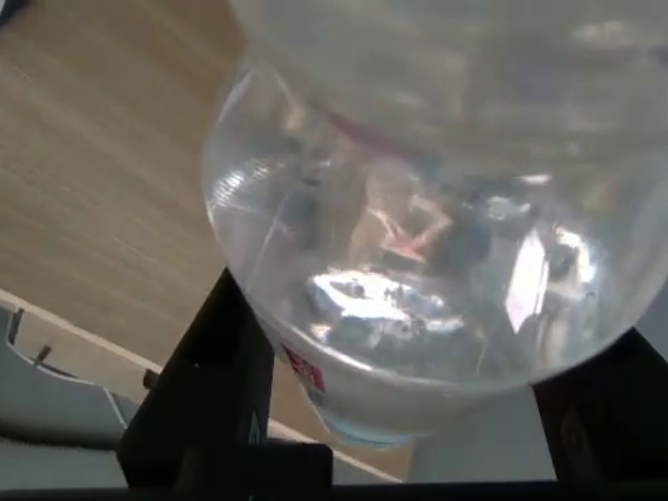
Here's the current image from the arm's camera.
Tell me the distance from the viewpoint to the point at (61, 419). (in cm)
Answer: 90.1cm
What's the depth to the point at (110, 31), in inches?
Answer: 14.4in
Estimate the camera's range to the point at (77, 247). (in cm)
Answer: 31.6cm
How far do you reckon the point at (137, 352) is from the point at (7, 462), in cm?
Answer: 75.7cm
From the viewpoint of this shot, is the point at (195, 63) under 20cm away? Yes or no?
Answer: no
